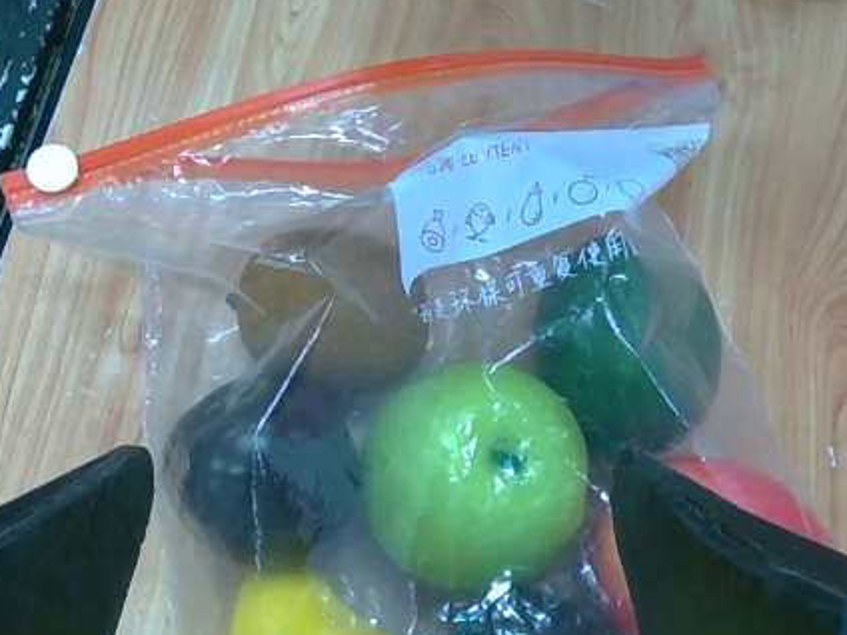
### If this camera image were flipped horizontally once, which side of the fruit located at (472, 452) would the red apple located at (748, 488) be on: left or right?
left

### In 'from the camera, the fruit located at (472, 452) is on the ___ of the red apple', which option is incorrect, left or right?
right

